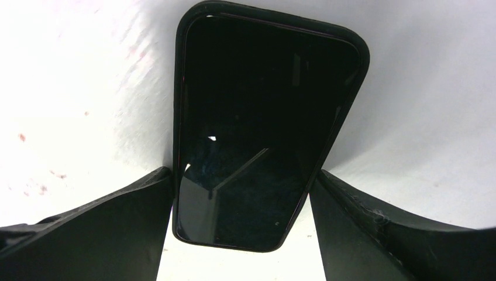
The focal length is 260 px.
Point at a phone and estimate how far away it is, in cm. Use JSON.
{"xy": [272, 65], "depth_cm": 10.7}
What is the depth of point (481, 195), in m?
0.168
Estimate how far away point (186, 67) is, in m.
0.107
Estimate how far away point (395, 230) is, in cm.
6.2
